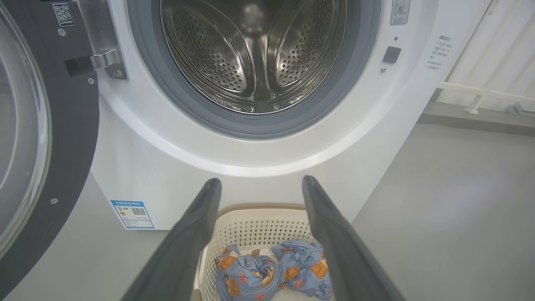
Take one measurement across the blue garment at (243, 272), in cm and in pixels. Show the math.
True span ≈ 13.1 cm
Endpoints: (216, 272), (278, 272)
Apparent span = 278 - 216 = 62 px
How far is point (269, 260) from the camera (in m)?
0.450
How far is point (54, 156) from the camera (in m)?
0.214
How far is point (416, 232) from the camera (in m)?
0.634
